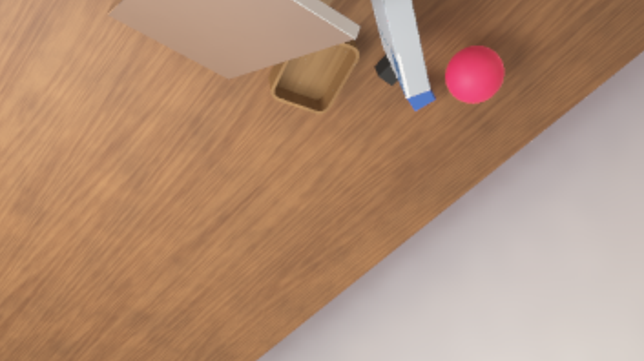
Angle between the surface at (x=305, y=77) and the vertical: 90 deg
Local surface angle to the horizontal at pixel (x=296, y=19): 48 deg
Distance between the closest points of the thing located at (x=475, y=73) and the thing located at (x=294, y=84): 92 mm
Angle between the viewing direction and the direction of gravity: 41 deg
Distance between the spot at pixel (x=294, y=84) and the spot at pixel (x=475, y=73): 176 mm
